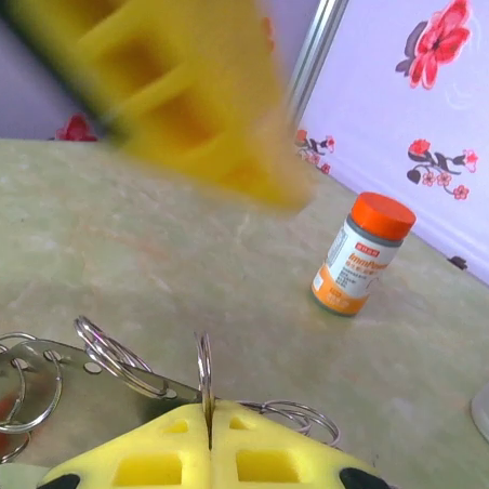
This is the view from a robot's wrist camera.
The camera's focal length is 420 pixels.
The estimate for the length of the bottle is 4.4 inches.
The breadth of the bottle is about 2.0 inches.
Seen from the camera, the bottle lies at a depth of 14.3 inches.
